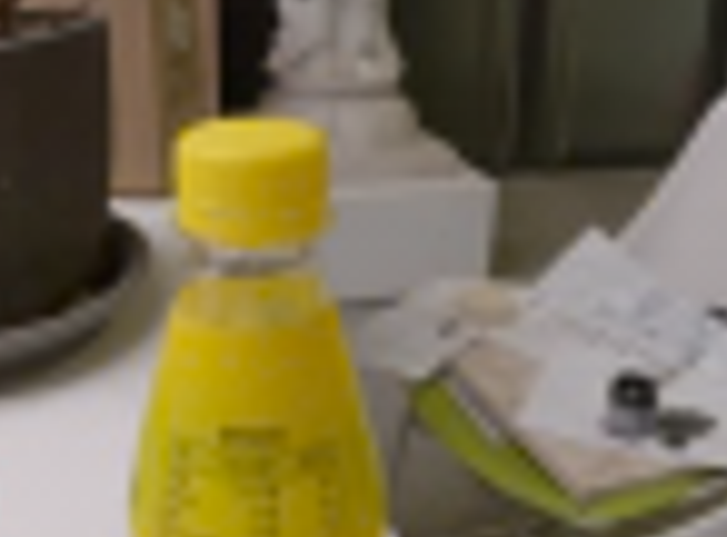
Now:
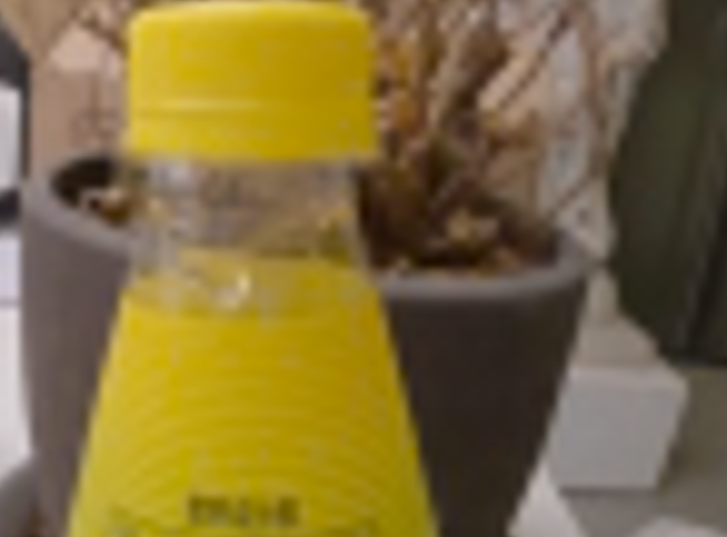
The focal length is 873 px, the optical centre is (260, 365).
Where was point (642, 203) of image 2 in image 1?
[440, 33]
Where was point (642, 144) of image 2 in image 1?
out of view
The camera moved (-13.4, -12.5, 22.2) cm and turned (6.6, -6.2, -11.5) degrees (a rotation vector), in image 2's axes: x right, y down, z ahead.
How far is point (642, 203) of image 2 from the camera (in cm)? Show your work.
Same point in image 1: (440, 33)
Lens distortion: too large to triangulate
Estimated depth: about 282.3 cm
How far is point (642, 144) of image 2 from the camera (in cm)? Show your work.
Same point in image 1: out of view, so can't triangulate
Estimated depth: about 273.6 cm
